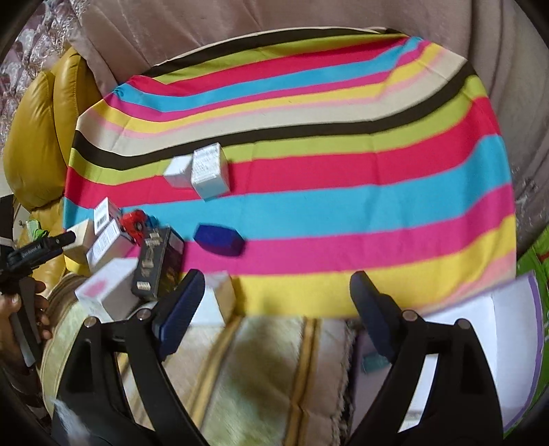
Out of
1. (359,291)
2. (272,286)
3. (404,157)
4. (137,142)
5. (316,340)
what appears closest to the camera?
(359,291)

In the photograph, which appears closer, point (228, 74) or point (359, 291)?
point (359, 291)

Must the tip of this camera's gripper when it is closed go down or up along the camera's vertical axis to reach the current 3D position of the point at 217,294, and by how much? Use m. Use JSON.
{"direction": "down", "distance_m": 0.028}

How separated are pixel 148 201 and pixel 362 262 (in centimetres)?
32.7

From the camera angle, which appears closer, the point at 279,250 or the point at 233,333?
the point at 233,333

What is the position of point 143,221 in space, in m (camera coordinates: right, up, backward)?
(-0.176, -0.010, -0.238)

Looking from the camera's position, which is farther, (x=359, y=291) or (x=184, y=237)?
(x=184, y=237)

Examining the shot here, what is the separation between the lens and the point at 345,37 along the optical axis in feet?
1.233

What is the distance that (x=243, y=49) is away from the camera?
44.1cm

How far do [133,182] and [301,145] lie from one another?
32.8cm

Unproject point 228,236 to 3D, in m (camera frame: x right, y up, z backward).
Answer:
(-0.050, -0.023, -0.209)

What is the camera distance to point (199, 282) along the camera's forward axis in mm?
101

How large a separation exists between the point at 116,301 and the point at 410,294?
29.2cm

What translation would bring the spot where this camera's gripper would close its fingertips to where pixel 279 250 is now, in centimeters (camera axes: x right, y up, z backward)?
(0.0, -0.2, -9.2)

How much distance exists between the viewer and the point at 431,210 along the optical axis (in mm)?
200

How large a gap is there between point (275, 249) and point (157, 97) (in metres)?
0.582

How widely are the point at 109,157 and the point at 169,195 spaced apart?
0.275 m

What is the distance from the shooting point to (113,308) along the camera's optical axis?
0.479 ft

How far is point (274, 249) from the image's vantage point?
0.222m

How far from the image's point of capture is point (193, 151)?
1.168 ft

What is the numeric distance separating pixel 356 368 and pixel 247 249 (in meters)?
0.165

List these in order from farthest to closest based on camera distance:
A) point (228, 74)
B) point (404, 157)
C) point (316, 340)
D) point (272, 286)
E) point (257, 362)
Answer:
point (228, 74), point (404, 157), point (272, 286), point (316, 340), point (257, 362)

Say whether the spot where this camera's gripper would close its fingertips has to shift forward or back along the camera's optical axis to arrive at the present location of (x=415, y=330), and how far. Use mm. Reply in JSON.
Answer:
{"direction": "back", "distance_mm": 71}

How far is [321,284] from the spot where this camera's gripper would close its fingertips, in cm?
8.2

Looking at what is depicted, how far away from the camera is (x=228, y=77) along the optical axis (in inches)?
19.30

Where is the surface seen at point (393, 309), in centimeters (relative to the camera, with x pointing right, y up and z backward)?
(4.9, -4.1, -7.4)

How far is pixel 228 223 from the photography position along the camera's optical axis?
253mm
